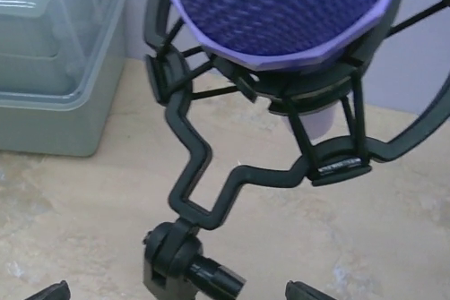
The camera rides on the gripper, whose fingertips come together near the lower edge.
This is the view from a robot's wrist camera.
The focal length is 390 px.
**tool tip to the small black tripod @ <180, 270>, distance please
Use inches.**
1.0 inches

